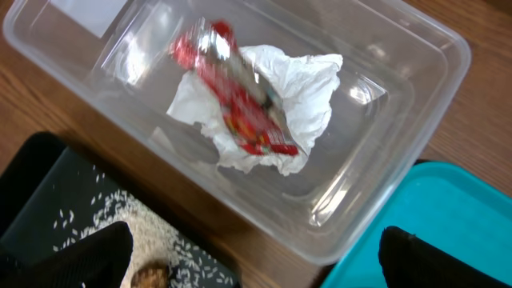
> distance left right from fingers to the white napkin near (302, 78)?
4.7 centimetres to the right
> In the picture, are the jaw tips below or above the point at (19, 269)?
above
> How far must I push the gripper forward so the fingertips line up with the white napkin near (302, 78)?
19.4 centimetres
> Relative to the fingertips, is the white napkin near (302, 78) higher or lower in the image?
higher
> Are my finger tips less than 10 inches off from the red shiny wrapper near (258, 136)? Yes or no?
yes
